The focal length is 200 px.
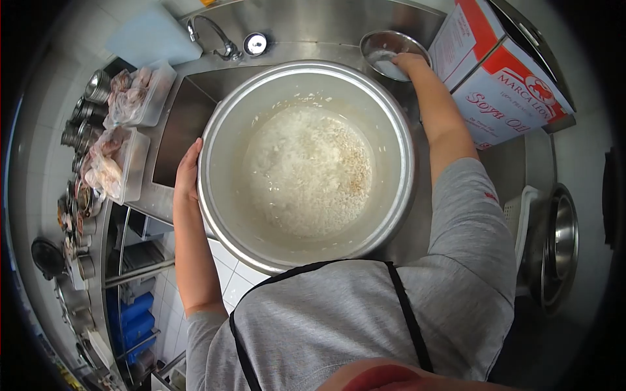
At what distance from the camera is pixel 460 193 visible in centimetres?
17.4

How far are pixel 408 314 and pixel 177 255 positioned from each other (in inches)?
13.86

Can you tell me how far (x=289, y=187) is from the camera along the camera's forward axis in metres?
0.447

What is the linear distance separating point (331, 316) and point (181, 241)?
0.880 ft

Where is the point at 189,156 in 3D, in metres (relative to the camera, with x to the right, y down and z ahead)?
(-0.219, -0.075, 0.303)

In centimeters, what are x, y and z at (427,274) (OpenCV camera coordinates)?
(10.9, 7.2, 15.8)

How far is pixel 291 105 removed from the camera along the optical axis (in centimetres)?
43.8

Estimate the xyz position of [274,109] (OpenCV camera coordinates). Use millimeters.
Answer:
(-88, -206, 424)

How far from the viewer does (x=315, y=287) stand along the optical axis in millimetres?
226

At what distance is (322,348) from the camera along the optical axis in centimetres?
15.4

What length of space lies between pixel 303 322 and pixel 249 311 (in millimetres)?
69

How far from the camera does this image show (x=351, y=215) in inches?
17.24

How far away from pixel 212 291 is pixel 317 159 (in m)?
0.343

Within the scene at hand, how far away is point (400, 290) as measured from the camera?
182 millimetres

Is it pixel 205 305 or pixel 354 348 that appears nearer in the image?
pixel 354 348

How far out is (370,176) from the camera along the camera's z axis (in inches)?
17.29

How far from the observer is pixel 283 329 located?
0.588 feet

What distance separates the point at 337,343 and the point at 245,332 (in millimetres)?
101

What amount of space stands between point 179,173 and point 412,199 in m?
0.392
